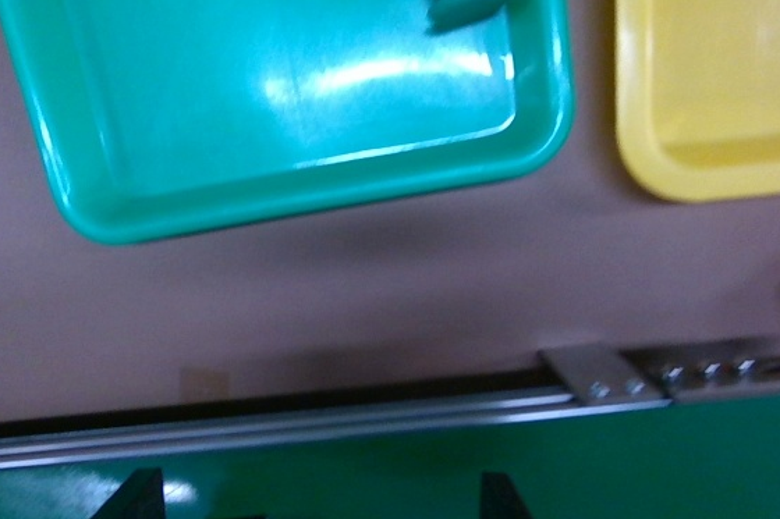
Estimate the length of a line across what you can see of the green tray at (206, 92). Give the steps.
Physical size ≈ 25.3 cm
Opposite edges: (25, 98), (571, 98)
Size in the image = 571 - 25 = 546 px
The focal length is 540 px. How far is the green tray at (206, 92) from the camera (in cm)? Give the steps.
Distance from the camera = focal length · physical size / size in the image = 540 · 25.3 / 546 = 25.0 cm
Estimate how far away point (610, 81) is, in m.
0.255
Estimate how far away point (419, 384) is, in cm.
30.1
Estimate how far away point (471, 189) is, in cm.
27.3
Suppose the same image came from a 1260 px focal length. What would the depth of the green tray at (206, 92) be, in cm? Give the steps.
Distance from the camera = focal length · physical size / size in the image = 1260 · 25.3 / 546 = 58.4 cm
